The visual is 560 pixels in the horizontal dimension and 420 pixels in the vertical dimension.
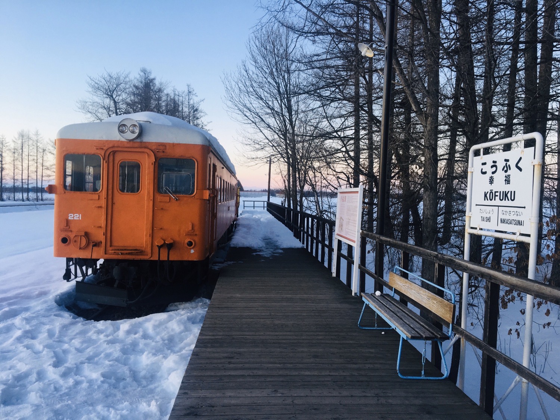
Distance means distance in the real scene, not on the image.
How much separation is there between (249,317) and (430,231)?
195 inches

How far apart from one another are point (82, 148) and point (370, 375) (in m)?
5.80

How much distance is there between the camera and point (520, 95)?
29.0 feet

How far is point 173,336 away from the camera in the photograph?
16.8 ft

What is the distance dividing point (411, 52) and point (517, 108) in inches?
94.0

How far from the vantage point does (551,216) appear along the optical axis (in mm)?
8664

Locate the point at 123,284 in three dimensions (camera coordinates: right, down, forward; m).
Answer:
(-3.10, 1.47, 7.48)

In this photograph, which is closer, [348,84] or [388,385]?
[388,385]

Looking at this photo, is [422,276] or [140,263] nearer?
[140,263]

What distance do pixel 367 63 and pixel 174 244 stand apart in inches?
333

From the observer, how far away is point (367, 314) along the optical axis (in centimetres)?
538

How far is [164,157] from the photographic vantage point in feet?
21.9

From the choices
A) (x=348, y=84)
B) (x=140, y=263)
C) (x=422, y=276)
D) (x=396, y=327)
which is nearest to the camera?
(x=396, y=327)

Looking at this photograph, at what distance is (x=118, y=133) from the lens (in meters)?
6.52

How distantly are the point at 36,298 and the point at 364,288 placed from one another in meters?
6.19

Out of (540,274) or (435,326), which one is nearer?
(435,326)

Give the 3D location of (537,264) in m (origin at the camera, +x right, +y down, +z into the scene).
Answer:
(5.98, 1.27, 8.78)

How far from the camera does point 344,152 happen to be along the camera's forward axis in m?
11.7

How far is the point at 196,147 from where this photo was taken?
671 cm

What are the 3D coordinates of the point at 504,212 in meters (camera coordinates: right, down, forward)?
(1.96, 0.02, 3.30)

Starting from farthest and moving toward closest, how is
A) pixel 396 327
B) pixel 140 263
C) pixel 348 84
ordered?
pixel 348 84 > pixel 140 263 > pixel 396 327

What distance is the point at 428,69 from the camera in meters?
7.58

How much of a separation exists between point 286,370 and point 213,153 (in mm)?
5055
